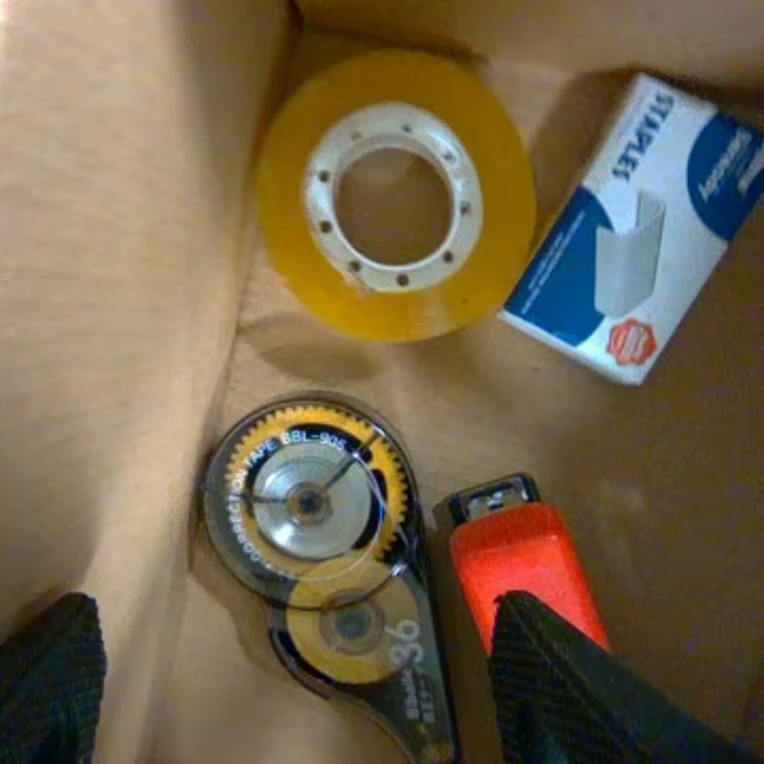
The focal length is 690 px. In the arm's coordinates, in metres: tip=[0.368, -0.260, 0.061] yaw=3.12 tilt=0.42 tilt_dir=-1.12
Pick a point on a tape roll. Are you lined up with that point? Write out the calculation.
Tape roll: pixel (400, 105)
Where the gripper would land: (354, 512)
Gap right in the image ≈ 0.009 m
Gap up in the image ≈ 0.085 m
Image right, in the arm's axes = (cos(yaw), sin(yaw)) = (cos(3.12), sin(3.12)) = (-1.000, 0.022)
Image up, in the arm's axes = (-sin(yaw), cos(yaw)) = (-0.022, -1.000)
Move = gap right × image right + gap up × image up = 0.009 × (-1.000, 0.022) + 0.085 × (-0.022, -1.000) = (-0.011, -0.085) m
New position = tip + move = (0.368, -0.260) + (-0.011, -0.085) = (0.357, -0.345) m
Length of the move = √((-0.011)² + (-0.085)²) = 0.086 m
Lined up (within 0.02 m)? 0.086 ≥ 0.02, so no
